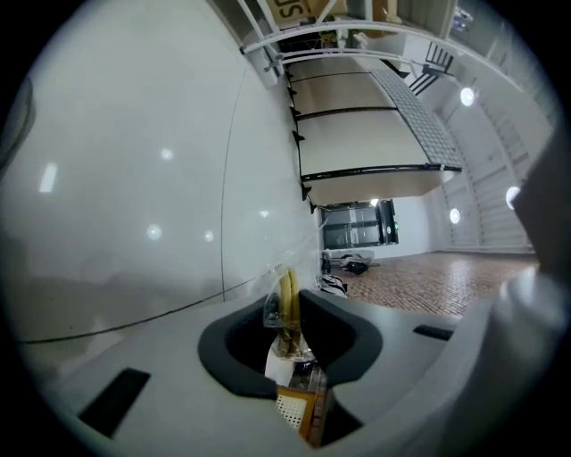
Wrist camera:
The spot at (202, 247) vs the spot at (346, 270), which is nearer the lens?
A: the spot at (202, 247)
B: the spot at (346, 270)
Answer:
A
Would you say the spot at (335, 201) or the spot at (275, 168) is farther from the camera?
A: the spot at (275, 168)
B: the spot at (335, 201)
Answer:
B
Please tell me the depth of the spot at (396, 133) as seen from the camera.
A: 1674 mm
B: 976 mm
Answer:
B
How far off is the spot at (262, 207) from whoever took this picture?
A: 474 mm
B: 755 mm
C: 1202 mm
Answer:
A
